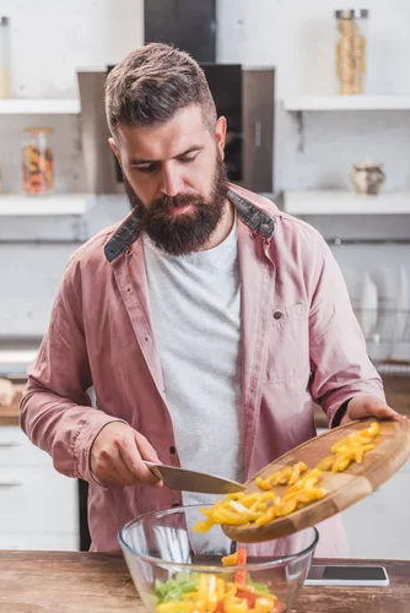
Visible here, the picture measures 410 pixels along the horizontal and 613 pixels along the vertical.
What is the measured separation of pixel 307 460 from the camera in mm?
1652

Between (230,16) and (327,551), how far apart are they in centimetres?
226

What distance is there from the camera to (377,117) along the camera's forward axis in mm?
3681

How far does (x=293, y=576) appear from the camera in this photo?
149 centimetres

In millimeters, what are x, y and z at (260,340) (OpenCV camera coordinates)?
(106, 64, 1947)

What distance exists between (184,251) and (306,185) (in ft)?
6.13

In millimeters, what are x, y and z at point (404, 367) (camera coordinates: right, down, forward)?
(706, 215, 3635)

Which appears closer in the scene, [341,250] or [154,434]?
[154,434]

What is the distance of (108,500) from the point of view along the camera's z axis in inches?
77.1

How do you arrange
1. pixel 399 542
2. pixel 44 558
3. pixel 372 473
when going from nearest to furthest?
pixel 372 473, pixel 44 558, pixel 399 542

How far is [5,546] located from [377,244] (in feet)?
5.52

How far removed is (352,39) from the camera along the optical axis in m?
3.41

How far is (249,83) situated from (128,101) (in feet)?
5.55

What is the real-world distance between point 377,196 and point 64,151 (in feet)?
3.75

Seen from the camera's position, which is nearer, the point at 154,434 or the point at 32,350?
the point at 154,434

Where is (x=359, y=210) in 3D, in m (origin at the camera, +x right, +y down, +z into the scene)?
(0.51, -0.32, 3.39)

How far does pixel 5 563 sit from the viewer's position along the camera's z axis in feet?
5.87

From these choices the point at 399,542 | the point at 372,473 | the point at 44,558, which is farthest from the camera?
the point at 399,542

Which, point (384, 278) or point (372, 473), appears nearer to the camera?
point (372, 473)

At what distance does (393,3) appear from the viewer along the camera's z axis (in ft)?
11.7

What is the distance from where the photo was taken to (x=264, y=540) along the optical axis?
147 centimetres

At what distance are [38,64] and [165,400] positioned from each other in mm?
2118

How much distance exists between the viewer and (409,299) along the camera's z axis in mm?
3750
